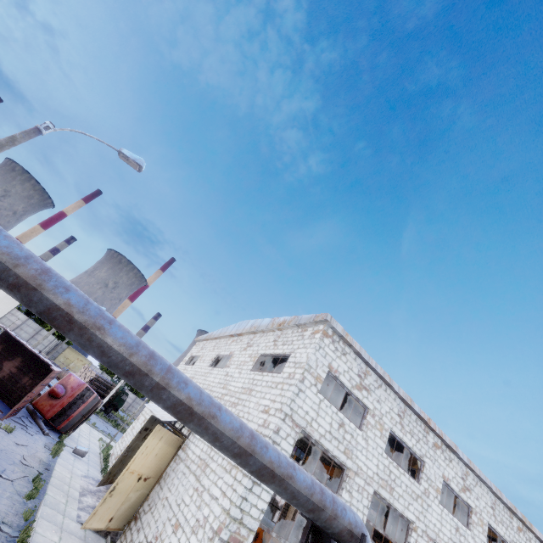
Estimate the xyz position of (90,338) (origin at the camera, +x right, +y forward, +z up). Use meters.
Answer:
(-2.53, 3.79, -0.93)

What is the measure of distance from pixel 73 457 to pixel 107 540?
8.01 metres

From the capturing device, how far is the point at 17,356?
18359 millimetres

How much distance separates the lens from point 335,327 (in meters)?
11.9

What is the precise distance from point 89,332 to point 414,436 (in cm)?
1525

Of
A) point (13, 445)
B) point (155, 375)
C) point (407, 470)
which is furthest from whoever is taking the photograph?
point (407, 470)

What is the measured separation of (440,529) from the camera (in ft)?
41.3

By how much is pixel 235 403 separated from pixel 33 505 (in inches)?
315

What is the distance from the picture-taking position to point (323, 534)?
6.00 metres

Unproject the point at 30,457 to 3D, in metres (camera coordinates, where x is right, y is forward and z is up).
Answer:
(-11.63, 13.12, -9.00)

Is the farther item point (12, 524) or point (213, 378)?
point (213, 378)

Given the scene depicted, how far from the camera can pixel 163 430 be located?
12.2 m

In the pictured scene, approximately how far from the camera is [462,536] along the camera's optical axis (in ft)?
43.6

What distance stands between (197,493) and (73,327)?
31.7 ft

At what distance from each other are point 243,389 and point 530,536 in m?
20.3

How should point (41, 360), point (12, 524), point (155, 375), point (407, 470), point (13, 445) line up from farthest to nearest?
point (407, 470) → point (41, 360) → point (13, 445) → point (12, 524) → point (155, 375)

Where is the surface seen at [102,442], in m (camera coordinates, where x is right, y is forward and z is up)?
(-15.35, 24.62, -15.51)

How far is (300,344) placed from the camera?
40.8ft

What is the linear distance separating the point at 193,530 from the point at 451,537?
12.5 metres

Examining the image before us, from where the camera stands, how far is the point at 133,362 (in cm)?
397

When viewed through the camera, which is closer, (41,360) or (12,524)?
(12,524)

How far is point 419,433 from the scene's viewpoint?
13.5 metres

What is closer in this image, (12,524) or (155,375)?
(155,375)
